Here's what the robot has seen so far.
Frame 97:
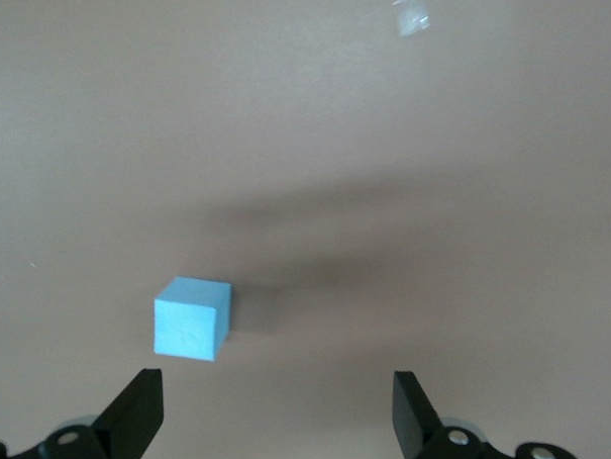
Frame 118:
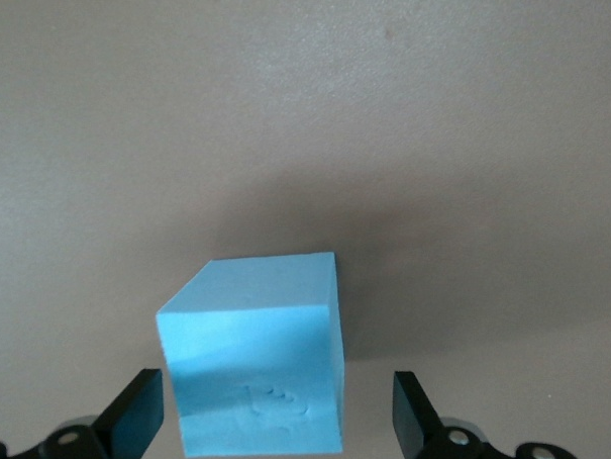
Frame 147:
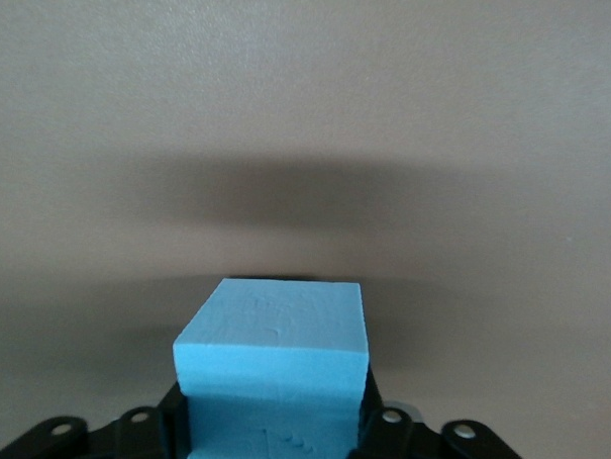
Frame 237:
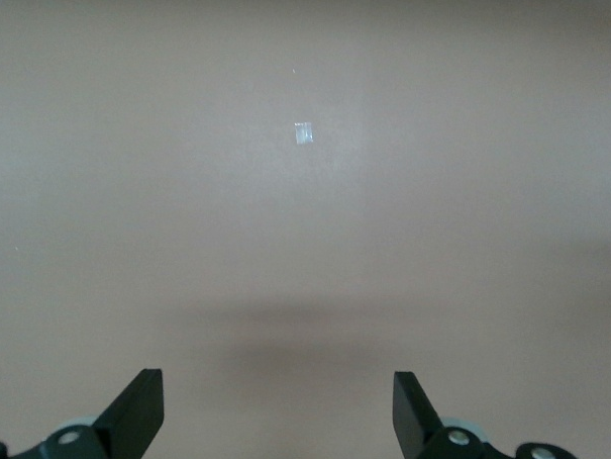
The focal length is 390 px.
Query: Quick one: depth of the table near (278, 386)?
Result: 61.1cm
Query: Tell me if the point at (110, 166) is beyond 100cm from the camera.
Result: No
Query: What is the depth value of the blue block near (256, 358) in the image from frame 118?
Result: 13.2cm
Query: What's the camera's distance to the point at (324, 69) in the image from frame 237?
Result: 58.3cm
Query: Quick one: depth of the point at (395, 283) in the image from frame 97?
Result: 42.3cm
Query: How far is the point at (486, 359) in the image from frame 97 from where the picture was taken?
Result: 44.3cm
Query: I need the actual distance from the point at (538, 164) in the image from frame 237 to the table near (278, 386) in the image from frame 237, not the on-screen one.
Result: 52.6cm
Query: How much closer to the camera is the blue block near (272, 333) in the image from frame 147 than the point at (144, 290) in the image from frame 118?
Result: 6.3cm
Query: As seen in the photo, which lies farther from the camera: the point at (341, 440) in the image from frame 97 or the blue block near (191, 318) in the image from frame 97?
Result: The point at (341, 440) in the image from frame 97
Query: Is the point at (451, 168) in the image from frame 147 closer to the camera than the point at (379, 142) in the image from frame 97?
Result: Yes
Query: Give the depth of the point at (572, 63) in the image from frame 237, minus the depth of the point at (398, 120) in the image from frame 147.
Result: 41.8cm
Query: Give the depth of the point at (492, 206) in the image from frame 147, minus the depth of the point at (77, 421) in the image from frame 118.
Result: -3.2cm
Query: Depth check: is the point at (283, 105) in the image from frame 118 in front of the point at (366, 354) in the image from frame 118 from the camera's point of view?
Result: Yes
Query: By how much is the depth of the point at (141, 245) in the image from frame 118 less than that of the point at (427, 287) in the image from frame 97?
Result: 23.4cm
